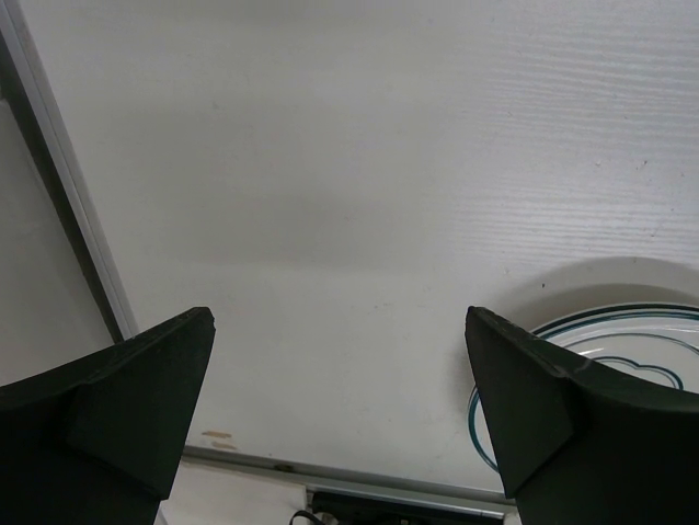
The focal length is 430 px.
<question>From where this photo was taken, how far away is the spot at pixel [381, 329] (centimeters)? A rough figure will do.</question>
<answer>Its depth is about 31 cm.</answer>
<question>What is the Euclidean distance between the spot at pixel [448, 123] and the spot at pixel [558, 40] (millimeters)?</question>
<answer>Approximately 61 mm.</answer>
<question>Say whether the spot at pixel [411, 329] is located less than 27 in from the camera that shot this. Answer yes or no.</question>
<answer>yes</answer>
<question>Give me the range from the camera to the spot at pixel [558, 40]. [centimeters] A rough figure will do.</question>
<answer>Somewhere near 20 cm.</answer>
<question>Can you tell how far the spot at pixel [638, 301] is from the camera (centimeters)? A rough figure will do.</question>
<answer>About 26 cm from the camera.</answer>
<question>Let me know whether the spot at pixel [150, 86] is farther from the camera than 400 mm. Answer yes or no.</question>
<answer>no</answer>
